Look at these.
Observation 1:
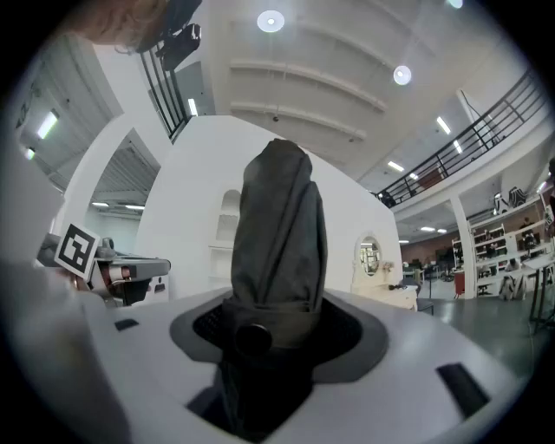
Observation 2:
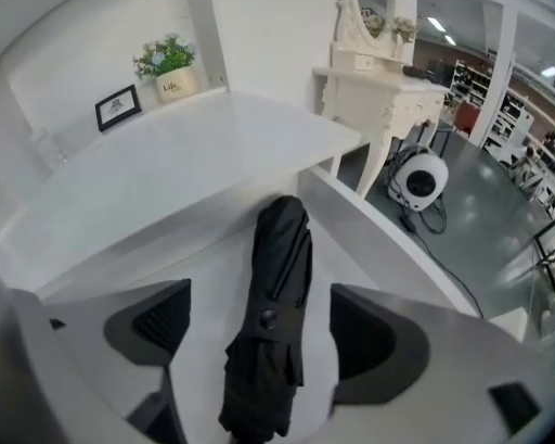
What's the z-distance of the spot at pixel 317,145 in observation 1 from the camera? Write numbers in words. four hundred seventy-six centimetres
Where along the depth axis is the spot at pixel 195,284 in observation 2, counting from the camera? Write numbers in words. twenty centimetres
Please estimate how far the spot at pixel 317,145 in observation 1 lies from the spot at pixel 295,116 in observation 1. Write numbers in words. one hundred forty-two centimetres
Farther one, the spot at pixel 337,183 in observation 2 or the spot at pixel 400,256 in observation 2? the spot at pixel 337,183 in observation 2
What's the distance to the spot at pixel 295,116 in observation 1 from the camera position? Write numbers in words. three hundred ninety-seven centimetres
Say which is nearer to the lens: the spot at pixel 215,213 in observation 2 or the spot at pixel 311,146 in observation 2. the spot at pixel 311,146 in observation 2
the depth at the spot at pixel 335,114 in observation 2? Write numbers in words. seventy-one centimetres
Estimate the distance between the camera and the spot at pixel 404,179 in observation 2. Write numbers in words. eighty-eight centimetres
